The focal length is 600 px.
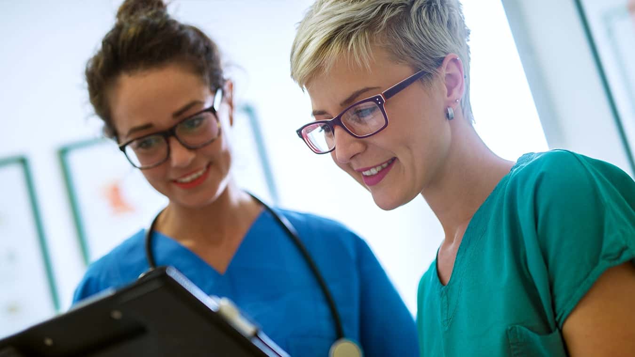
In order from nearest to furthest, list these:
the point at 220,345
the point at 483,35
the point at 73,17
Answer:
the point at 220,345 < the point at 483,35 < the point at 73,17

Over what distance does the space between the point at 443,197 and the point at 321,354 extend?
48cm

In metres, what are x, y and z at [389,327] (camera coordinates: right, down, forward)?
(0.15, 0.30, 1.23)

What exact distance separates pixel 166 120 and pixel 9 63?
1.49 m

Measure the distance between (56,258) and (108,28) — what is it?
4.60ft

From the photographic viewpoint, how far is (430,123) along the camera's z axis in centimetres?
77

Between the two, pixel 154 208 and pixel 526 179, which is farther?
pixel 154 208

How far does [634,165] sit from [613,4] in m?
0.34

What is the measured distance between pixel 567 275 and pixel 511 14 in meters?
0.85

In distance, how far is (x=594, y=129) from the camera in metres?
1.31

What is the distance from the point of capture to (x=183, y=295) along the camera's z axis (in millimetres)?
575

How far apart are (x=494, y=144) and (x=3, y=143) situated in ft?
6.66

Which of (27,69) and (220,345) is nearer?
(220,345)

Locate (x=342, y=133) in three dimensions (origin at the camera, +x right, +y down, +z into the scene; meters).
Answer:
(0.03, -0.06, 0.79)

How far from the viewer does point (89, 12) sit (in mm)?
2289

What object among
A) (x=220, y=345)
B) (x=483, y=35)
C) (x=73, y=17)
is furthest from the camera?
(x=73, y=17)

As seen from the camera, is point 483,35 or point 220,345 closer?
point 220,345

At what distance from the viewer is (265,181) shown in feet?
8.64

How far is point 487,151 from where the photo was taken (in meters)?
0.81

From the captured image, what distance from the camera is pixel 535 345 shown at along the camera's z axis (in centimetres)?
65

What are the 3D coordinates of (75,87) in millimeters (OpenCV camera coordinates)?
(-985, -371, 2445)

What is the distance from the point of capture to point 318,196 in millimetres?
2445

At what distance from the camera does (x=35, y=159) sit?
8.02ft
